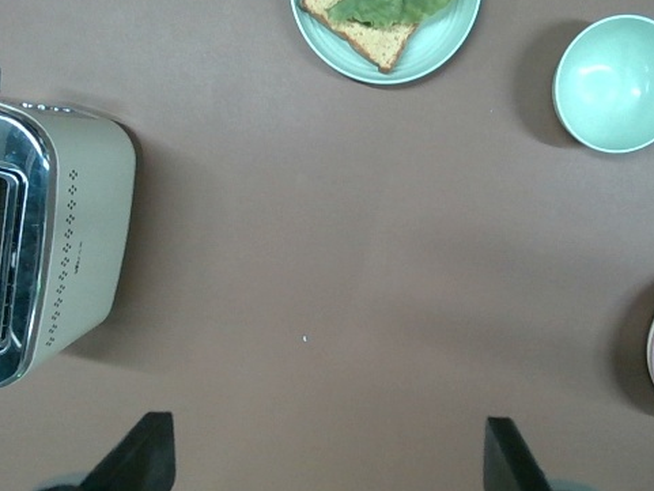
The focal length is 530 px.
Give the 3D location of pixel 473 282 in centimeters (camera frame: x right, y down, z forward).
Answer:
(17.3, 4.3, 61.1)

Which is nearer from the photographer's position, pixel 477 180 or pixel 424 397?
pixel 477 180

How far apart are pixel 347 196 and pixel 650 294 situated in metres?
0.378

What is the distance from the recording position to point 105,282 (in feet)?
1.942

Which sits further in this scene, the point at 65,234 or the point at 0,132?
the point at 65,234

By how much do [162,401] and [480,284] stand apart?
41.6cm

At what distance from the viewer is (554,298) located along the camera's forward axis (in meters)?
0.607

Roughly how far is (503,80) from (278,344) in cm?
40.1

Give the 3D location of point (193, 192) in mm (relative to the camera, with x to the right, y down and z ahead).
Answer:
(-152, -61, 616)

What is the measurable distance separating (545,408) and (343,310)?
280 mm

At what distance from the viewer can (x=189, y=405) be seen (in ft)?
2.183

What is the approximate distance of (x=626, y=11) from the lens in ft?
1.788

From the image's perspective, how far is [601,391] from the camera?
0.622 meters

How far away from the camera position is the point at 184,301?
0.641 meters

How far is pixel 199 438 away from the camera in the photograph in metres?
0.673

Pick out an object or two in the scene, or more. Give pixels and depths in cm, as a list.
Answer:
- toaster (19, 242): 45.4 cm

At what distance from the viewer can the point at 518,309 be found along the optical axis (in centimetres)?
61.2

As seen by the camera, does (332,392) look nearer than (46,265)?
No
